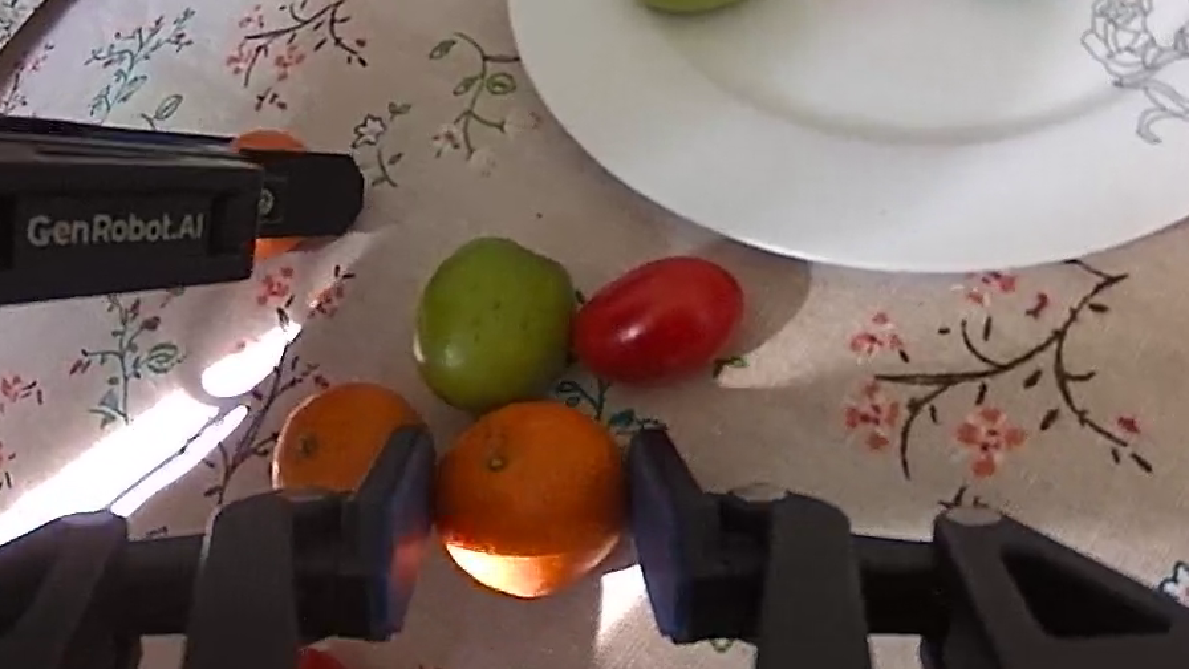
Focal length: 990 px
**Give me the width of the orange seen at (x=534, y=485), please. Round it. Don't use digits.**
one inch

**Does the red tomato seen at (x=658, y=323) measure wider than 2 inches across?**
no

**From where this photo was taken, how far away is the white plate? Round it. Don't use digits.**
seven inches

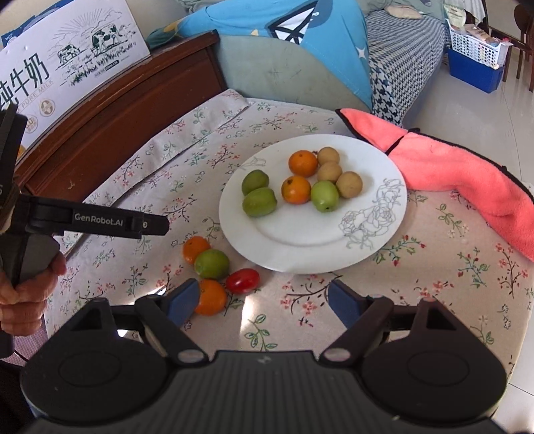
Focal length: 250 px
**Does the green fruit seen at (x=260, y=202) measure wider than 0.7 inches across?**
yes

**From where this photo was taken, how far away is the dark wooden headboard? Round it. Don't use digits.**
thirteen inches

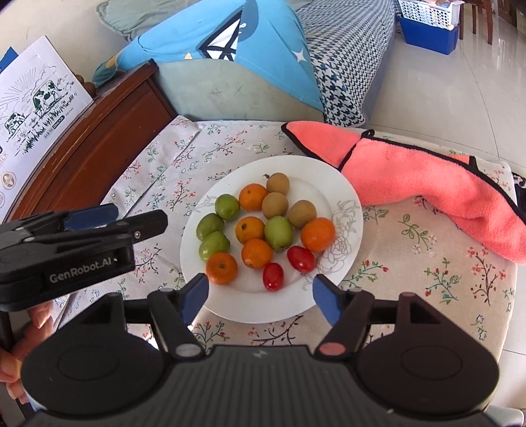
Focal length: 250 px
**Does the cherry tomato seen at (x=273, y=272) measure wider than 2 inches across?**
no

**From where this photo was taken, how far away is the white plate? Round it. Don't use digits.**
nine inches

